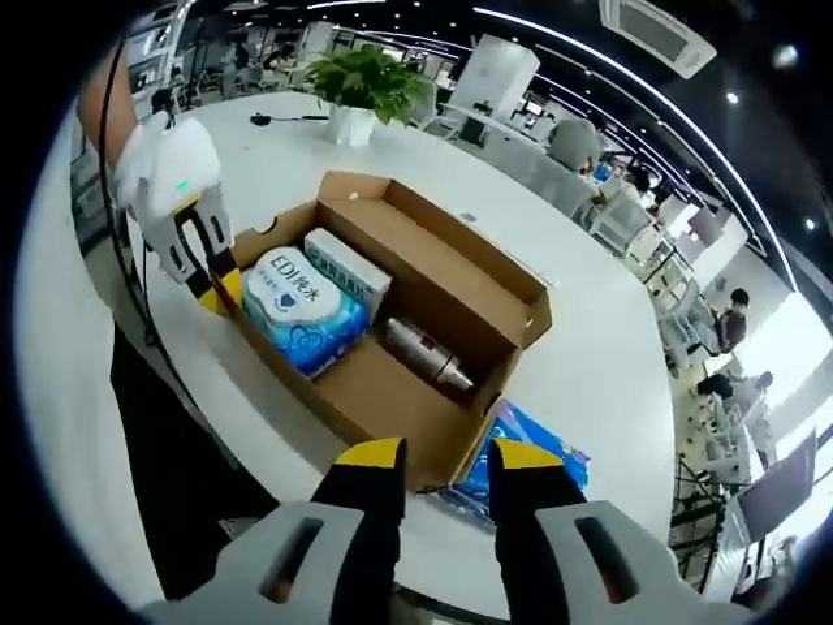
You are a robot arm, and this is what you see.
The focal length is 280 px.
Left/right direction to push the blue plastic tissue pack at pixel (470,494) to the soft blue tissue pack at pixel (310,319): left.
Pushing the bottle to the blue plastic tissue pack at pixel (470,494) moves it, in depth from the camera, closer
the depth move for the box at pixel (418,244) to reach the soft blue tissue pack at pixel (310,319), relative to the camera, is closer
